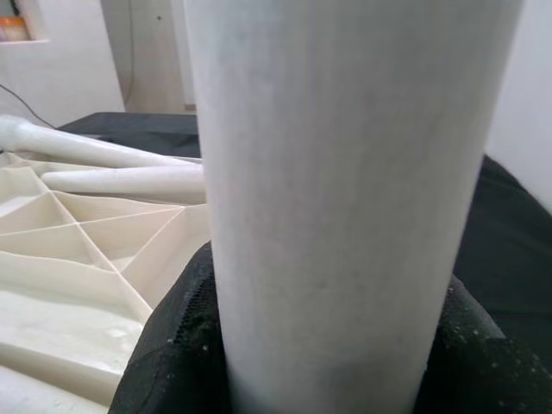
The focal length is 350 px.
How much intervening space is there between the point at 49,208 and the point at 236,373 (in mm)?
332

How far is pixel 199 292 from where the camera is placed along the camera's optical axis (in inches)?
2.54

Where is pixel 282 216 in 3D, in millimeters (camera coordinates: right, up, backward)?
(1, -2, -52)

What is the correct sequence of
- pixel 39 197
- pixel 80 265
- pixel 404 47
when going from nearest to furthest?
pixel 404 47 < pixel 80 265 < pixel 39 197

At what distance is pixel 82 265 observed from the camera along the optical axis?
23.4 cm

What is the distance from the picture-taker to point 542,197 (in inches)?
14.24

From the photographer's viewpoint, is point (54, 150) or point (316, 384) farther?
point (54, 150)

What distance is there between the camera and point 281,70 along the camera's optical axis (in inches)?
1.78

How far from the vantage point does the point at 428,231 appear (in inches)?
2.06

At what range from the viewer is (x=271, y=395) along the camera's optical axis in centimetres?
5.6

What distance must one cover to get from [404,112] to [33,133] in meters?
0.485

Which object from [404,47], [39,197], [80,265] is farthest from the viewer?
[39,197]

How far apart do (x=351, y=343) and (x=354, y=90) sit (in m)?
0.036

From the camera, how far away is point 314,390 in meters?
0.054

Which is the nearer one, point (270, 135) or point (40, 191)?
point (270, 135)

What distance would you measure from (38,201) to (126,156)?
0.324ft

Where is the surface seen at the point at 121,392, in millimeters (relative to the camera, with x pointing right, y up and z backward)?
(-24, -29, -54)

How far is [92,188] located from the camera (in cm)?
35.5

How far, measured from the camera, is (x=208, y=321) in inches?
2.41

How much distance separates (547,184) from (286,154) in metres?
0.413

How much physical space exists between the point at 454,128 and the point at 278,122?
24 mm

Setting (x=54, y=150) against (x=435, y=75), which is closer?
(x=435, y=75)

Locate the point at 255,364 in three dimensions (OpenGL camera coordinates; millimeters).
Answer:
(-3, -25, -55)
